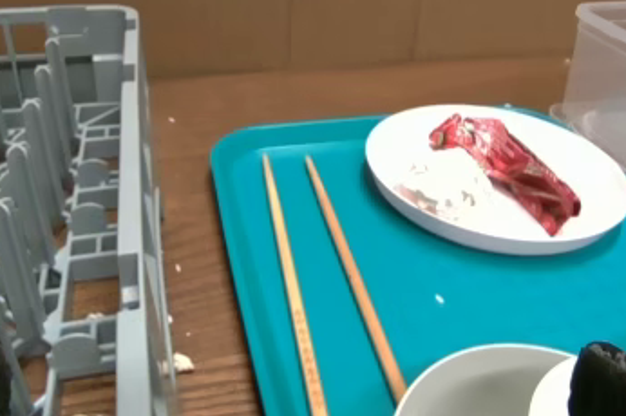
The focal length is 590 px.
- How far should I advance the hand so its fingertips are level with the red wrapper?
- 31.6 centimeters
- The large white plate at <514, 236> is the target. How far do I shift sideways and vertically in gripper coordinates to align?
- right: 14.4 centimeters and down: 14.3 centimeters
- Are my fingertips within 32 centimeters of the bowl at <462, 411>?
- yes
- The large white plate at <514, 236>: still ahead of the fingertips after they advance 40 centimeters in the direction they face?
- no
